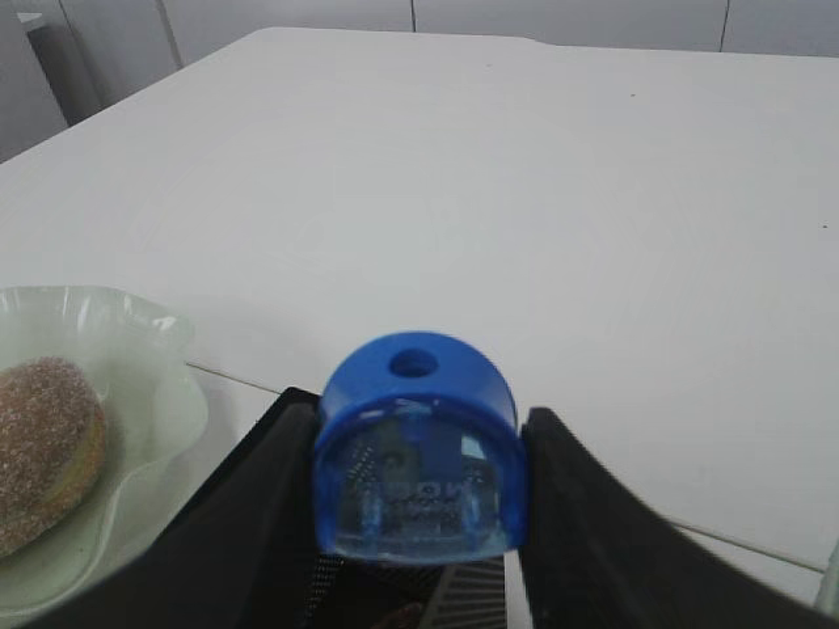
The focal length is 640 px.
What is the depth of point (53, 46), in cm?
136.7
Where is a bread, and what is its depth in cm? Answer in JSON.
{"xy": [46, 447], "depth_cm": 28.0}
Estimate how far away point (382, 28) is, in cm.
95.4
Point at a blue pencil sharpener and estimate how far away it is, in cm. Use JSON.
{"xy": [420, 447], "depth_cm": 10.0}
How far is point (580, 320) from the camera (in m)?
0.379
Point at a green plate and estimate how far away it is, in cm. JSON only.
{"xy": [146, 341], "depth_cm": 34.3}
